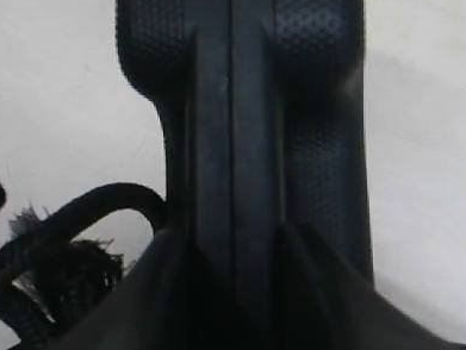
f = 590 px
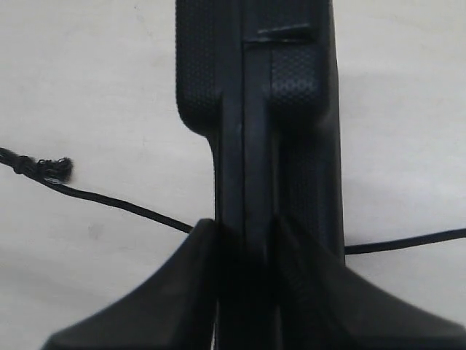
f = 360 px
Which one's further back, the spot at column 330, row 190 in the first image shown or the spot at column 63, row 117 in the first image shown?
spot at column 63, row 117 in the first image shown
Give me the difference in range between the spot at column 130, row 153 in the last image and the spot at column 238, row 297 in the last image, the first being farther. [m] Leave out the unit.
0.249
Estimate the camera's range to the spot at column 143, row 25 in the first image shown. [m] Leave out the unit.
0.122
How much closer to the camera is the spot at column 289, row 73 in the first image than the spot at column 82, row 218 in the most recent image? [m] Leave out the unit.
0.243
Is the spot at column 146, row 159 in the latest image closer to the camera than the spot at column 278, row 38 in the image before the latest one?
no
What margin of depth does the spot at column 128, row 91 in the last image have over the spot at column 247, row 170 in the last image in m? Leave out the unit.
0.253
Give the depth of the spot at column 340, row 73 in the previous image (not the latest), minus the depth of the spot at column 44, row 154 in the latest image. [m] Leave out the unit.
-0.257
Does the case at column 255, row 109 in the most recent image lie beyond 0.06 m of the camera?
yes
